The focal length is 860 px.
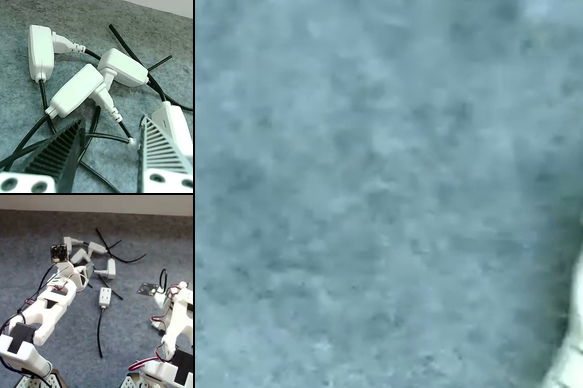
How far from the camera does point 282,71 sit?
0.470ft

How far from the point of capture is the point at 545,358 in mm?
147

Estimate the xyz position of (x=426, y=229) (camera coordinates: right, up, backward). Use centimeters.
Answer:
(0.6, -0.6, -14.5)

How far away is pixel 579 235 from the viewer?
13.9 cm

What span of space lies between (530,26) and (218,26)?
1.95 inches

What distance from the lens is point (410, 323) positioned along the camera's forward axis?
0.152 m

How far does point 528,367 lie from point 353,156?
0.156 feet

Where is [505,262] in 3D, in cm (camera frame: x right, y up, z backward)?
(1.9, -1.1, -14.3)

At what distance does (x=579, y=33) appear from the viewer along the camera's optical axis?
12.9 centimetres

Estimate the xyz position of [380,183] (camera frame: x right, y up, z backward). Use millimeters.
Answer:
(-1, 2, -145)

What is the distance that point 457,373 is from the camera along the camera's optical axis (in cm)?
15.2

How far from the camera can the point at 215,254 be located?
15.7 centimetres

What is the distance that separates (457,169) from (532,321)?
0.029m

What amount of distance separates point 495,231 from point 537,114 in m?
0.021

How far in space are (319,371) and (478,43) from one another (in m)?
0.067

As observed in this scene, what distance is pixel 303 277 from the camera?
0.154 meters

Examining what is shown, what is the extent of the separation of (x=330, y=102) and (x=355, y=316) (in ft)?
0.125

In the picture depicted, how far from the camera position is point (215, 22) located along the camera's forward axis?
14.4 cm
